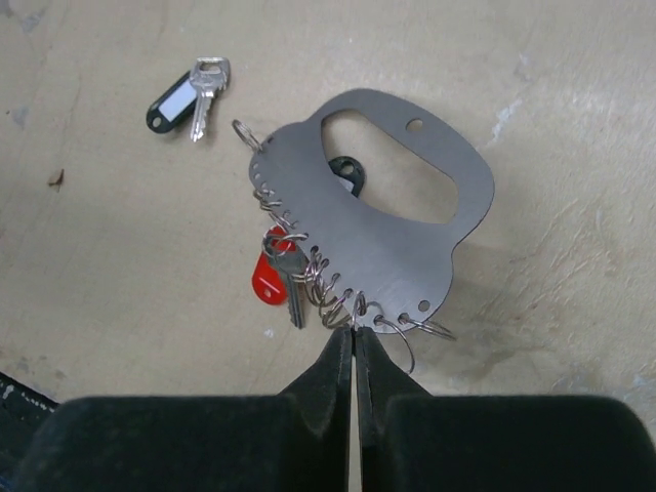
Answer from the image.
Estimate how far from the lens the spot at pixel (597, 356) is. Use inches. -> About 7.3 inches from the camera.
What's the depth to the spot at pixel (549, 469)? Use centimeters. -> Close to 2.9 centimeters.
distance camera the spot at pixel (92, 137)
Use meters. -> The camera is 0.310 meters from the spot at pixel (92, 137).
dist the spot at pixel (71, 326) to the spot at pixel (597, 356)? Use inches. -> They're about 12.3 inches apart.
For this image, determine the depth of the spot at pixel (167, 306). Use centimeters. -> 27.7 centimeters, roughly.
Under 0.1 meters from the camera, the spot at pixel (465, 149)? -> No.
